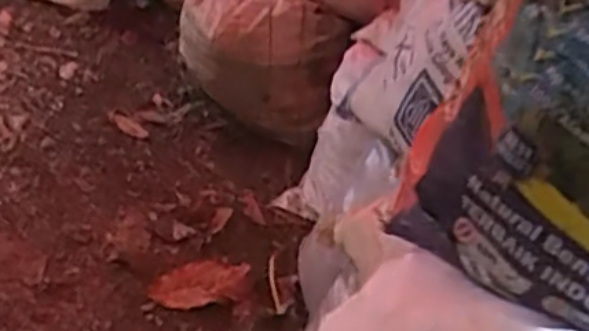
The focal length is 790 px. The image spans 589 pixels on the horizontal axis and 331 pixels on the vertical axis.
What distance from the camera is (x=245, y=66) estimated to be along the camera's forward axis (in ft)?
4.473

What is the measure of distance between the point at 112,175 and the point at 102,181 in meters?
0.026

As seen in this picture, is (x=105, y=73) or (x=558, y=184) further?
(x=105, y=73)

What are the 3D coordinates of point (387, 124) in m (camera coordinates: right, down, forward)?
(0.118, -0.053, 1.027)

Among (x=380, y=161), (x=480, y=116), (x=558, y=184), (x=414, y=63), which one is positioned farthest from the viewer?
(x=380, y=161)

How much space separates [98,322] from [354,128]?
0.499 meters

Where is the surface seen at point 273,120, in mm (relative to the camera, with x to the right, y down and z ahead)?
(-41, -86, 1499)

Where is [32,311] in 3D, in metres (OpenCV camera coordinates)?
(-0.379, 0.211, 1.124)

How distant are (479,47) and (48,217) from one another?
3.093ft

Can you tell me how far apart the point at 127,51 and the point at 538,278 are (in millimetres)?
1287

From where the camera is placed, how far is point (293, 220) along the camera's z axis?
1370 mm

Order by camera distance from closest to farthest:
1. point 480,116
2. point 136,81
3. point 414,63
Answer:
point 480,116
point 414,63
point 136,81

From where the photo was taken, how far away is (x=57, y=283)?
1.179 meters

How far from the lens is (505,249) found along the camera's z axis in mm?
469

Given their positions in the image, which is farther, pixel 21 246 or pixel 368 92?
pixel 21 246

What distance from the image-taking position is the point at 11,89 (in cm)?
145.4

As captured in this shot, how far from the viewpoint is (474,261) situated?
0.495 metres

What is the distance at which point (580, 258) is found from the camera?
1.437 feet

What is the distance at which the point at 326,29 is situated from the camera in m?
1.390

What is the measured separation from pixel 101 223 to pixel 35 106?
1.022 ft

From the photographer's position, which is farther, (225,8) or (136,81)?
(136,81)

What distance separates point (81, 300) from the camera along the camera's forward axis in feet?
3.842

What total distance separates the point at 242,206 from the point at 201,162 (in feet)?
0.418
